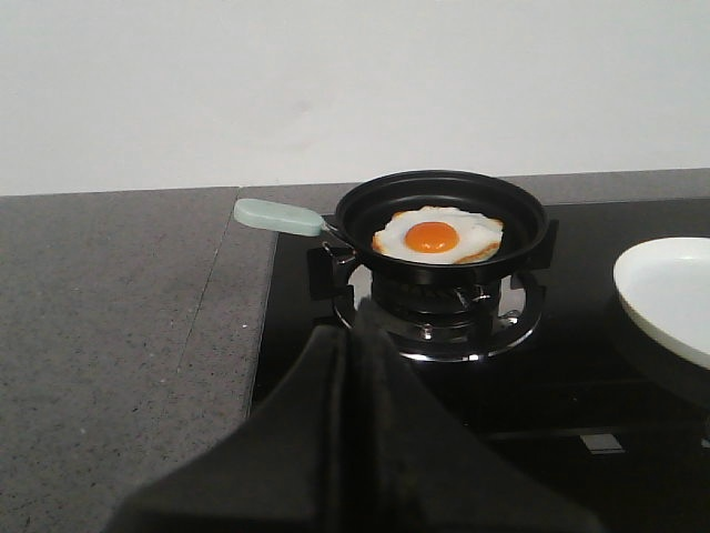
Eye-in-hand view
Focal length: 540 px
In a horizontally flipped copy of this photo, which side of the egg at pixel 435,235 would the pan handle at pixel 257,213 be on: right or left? right
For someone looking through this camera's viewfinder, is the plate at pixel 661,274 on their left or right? right
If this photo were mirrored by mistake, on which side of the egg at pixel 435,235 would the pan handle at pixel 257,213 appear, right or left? right
